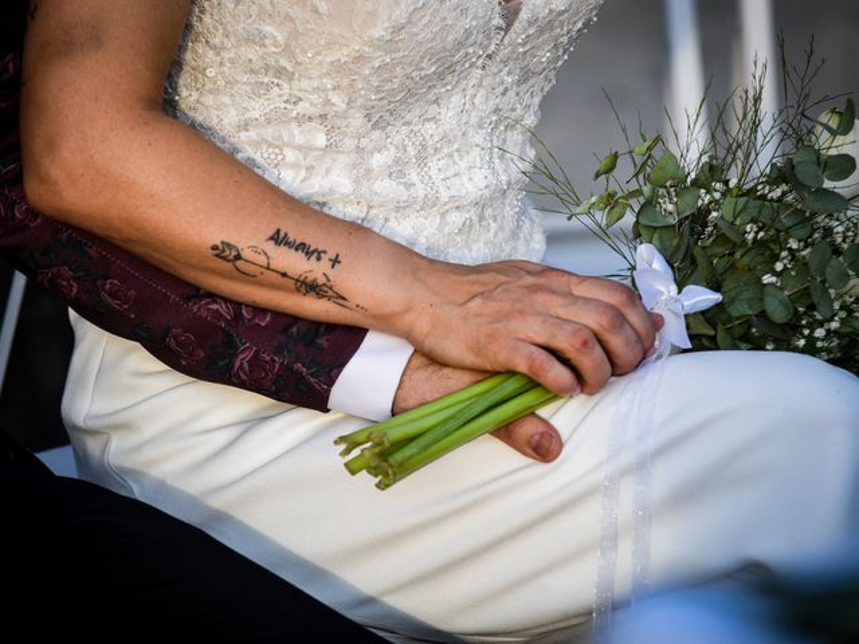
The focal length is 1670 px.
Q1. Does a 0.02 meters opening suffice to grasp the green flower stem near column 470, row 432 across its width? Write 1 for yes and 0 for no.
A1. 1

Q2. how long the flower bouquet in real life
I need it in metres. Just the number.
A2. 0.403

